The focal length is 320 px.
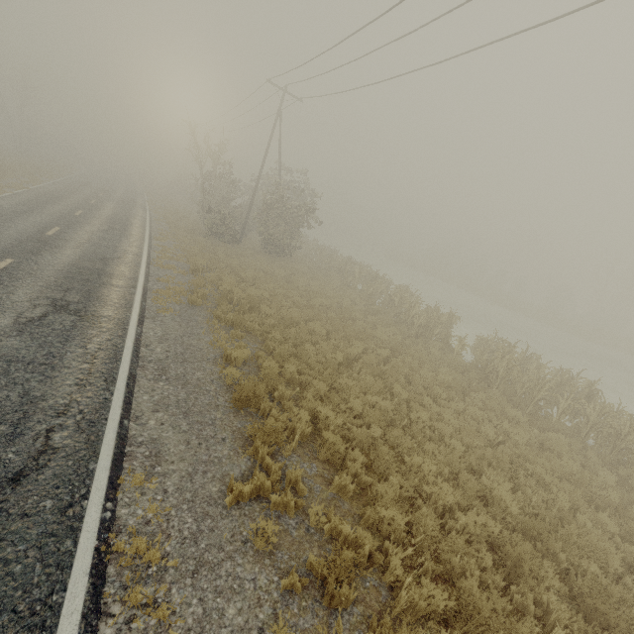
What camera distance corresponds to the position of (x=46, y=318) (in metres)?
7.63

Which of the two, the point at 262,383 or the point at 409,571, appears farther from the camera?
the point at 262,383

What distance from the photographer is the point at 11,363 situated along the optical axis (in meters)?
5.93

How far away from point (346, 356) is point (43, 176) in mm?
34770

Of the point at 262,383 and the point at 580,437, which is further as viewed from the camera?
the point at 580,437

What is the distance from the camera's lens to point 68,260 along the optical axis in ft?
37.7

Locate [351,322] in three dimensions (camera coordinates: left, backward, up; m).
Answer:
(-1.62, -15.04, -0.26)

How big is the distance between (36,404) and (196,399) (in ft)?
8.67

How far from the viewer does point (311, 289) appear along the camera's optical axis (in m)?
18.5

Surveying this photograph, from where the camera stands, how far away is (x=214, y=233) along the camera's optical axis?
25.0 metres

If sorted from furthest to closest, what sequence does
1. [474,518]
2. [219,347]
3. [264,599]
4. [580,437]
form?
[580,437]
[219,347]
[474,518]
[264,599]

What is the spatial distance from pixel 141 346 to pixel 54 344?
1.72m

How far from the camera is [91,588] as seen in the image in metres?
3.39

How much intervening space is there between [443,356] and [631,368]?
27.5 m

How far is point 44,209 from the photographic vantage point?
56.3 ft

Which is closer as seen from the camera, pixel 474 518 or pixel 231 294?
pixel 474 518

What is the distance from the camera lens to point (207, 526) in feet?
14.7

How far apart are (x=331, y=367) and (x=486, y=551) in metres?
5.00

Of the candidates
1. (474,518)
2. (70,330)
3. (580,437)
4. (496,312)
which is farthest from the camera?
(496,312)

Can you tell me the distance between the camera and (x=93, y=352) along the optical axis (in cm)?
705

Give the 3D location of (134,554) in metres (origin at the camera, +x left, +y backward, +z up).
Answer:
(2.22, -3.86, -2.89)
